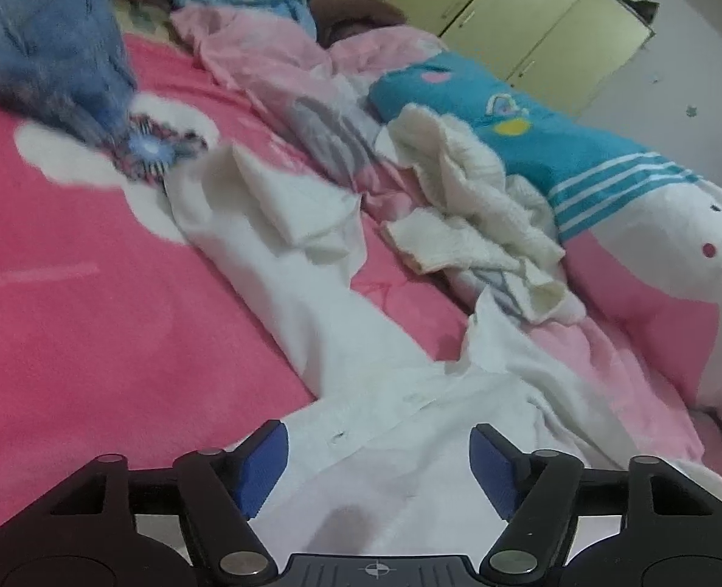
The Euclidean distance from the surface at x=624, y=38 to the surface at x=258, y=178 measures 2058 mm.
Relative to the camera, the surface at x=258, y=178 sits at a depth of 263 mm.
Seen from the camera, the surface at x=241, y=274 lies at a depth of 251 mm.
